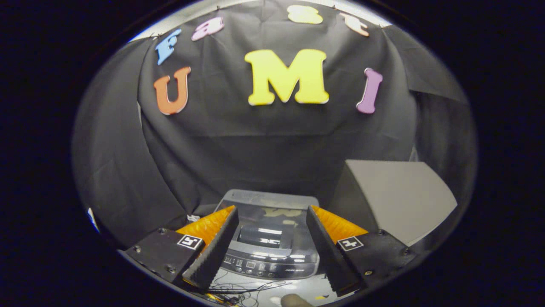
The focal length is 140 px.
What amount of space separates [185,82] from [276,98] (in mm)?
331

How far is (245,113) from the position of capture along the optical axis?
1.223ft

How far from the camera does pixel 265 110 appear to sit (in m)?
0.365

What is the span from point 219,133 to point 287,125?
0.215 metres

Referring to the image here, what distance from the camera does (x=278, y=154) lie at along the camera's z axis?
42.5 centimetres

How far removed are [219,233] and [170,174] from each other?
0.628m

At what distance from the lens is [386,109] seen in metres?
0.311

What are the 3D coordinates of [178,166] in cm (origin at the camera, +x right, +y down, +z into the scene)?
(-43.0, 5.8, 48.6)

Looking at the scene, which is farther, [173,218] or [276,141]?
[173,218]

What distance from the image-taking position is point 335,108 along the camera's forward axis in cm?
34.2

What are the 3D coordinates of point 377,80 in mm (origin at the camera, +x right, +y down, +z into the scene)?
(318, -269, 272)

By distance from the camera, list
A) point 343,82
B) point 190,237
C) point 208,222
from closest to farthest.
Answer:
point 190,237 → point 208,222 → point 343,82

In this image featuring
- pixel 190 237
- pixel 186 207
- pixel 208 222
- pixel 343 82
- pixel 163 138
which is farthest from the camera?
pixel 186 207

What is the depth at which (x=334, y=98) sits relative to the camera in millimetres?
328

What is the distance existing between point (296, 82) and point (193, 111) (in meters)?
0.341

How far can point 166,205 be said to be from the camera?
0.493 m

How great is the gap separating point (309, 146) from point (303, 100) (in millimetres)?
158

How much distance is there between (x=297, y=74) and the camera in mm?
303

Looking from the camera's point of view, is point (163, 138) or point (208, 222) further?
point (163, 138)

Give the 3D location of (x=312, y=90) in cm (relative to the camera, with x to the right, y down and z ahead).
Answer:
(9.8, -19.9, 32.3)

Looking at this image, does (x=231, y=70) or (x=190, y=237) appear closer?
(x=190, y=237)

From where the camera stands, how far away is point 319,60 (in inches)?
10.69

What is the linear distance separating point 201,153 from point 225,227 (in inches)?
16.79
